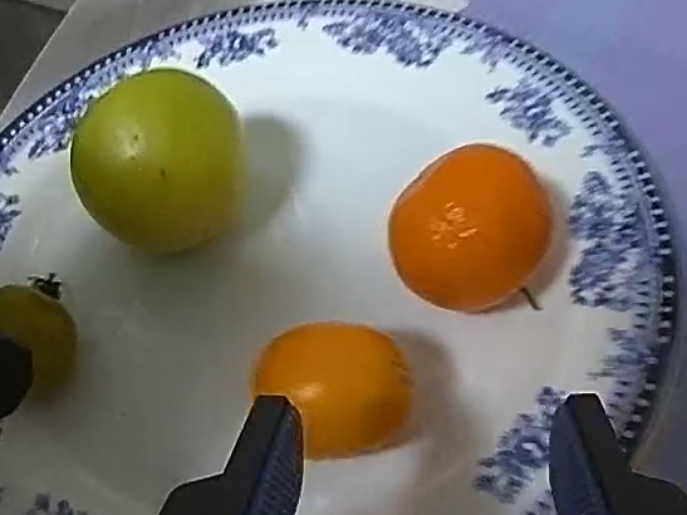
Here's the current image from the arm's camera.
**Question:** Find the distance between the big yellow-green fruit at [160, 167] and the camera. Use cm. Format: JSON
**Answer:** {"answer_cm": 18.7}

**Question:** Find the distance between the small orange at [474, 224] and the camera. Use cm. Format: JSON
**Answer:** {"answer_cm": 17.6}

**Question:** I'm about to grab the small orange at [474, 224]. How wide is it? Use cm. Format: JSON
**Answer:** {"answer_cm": 4.0}

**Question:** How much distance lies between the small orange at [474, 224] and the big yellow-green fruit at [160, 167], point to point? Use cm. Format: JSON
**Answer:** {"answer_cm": 8.0}

